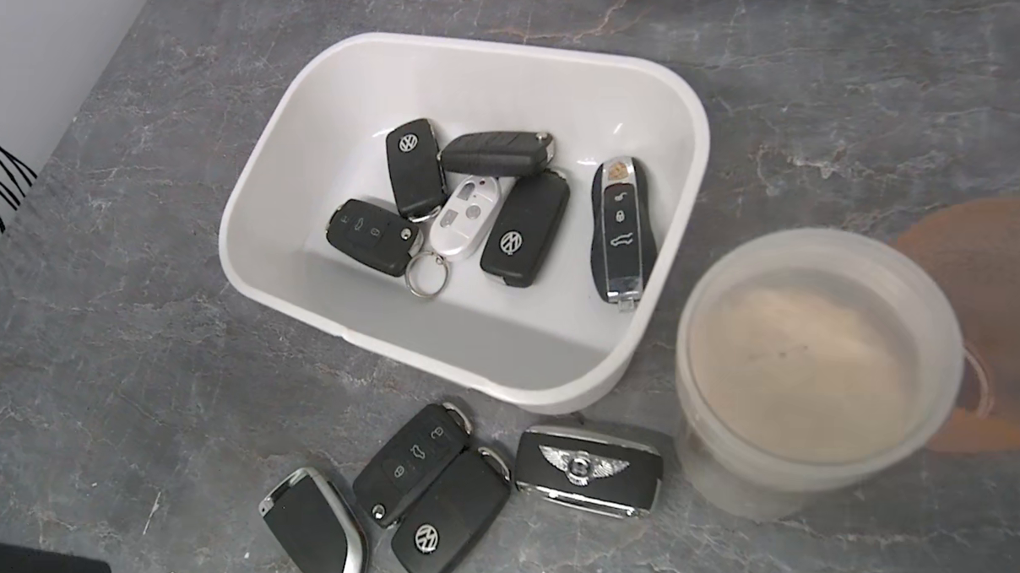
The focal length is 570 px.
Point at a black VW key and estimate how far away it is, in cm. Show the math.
Position in the image: (406, 467)
Edges: (362, 514), (458, 410)
Span in pixels = sqrt((458 - 362)^2 + (514 - 410)^2) = 142 px
True span: about 7.1 cm
Depth = focal length * true span / span in pixels = 570 * 7.1 / 142 = 28.5 cm
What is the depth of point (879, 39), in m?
0.292
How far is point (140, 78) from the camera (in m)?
0.533
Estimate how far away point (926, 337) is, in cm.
14.6
